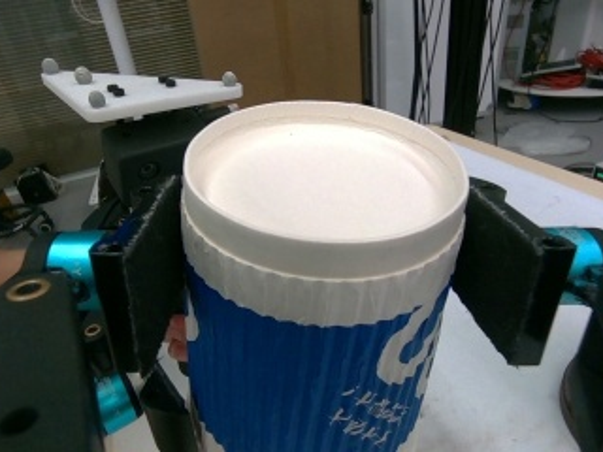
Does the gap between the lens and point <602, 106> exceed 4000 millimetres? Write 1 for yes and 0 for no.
0
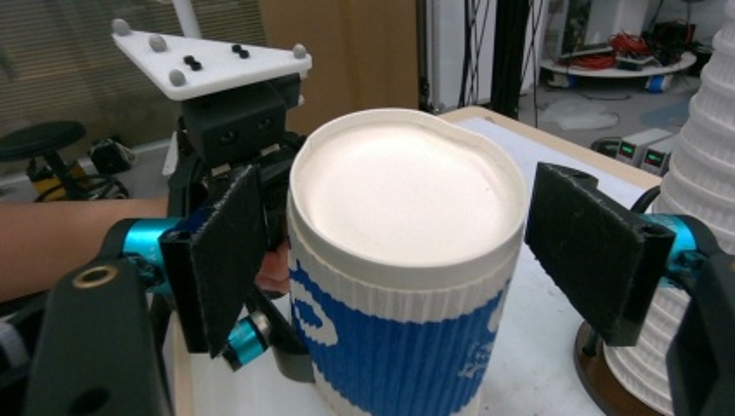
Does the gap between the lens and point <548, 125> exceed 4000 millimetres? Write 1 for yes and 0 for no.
0
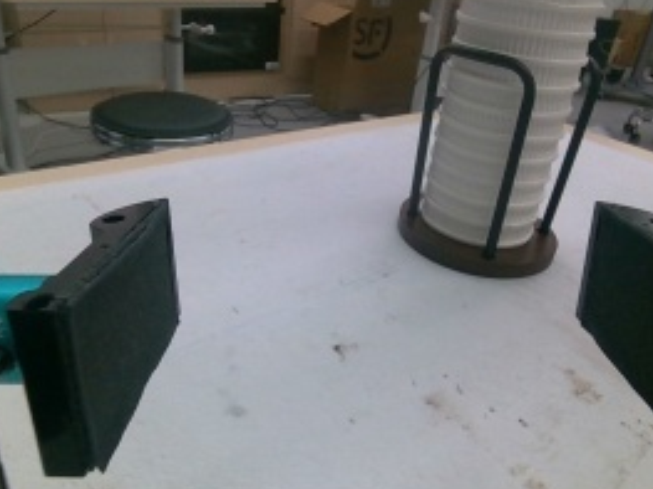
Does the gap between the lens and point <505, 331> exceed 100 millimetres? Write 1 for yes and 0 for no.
1
